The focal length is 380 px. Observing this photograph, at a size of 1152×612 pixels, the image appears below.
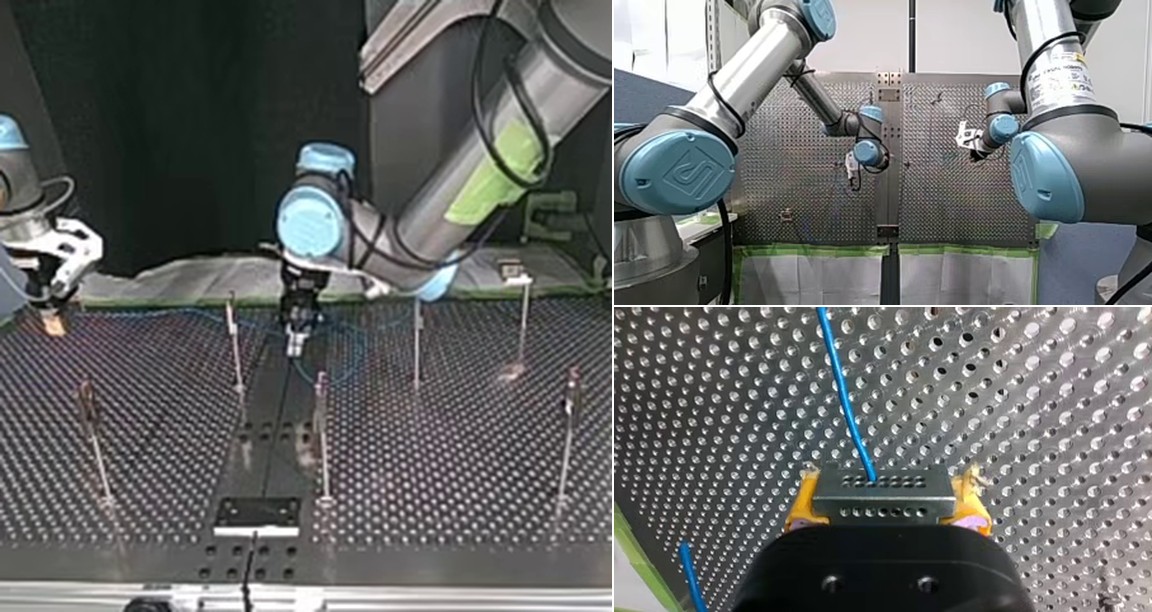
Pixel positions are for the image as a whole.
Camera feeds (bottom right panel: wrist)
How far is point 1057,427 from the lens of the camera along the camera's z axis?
0.261m

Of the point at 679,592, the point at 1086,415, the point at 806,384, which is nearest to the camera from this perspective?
the point at 1086,415

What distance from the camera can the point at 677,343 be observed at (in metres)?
0.319

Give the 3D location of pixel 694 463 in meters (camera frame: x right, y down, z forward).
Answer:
(-0.194, 0.000, 0.395)

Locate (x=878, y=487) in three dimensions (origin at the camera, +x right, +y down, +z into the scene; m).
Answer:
(-0.001, 0.007, 0.117)

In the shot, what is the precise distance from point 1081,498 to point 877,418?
16.5 cm

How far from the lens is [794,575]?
0.076 meters

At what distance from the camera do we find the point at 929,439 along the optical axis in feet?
0.972

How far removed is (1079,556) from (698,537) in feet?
1.364

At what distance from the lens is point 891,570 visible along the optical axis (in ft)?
0.251

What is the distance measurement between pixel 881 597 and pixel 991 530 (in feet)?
0.895

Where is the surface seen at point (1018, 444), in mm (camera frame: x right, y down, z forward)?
(99, -14, 277)

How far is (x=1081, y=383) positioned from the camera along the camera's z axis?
242 mm

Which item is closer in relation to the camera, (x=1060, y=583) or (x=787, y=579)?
(x=787, y=579)

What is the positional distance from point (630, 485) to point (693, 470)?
0.110 metres

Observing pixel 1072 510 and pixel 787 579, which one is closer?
pixel 787 579

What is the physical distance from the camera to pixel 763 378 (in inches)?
12.28

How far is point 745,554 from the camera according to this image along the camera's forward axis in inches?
17.88

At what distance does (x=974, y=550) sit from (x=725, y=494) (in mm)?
375

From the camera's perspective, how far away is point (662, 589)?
0.571 metres

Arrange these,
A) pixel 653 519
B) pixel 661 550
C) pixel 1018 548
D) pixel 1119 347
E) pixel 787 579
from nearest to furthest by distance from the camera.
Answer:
pixel 787 579, pixel 1119 347, pixel 1018 548, pixel 653 519, pixel 661 550

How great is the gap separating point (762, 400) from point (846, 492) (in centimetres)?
23.7

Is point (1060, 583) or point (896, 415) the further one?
point (1060, 583)
